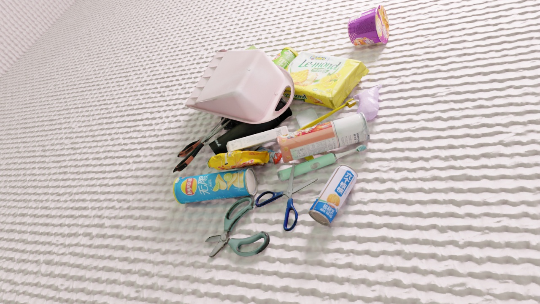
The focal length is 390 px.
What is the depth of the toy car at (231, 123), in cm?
115.2
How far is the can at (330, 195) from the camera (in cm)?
84.7
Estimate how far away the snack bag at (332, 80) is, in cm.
110.9
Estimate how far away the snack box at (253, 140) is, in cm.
100.7
